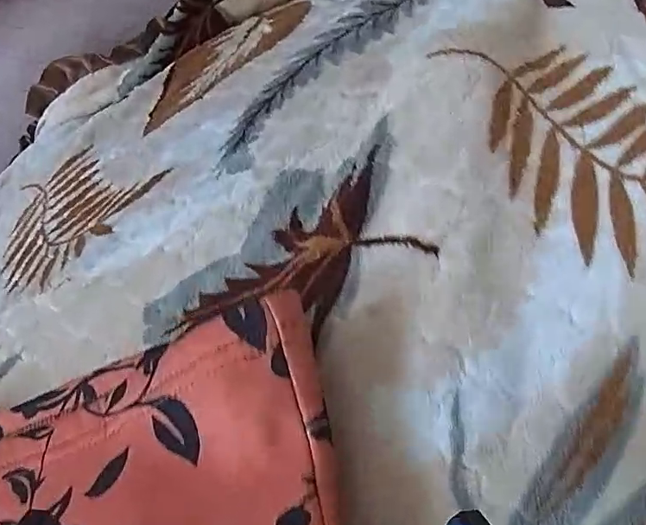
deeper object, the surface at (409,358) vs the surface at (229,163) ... the surface at (229,163)
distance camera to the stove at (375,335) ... not in view
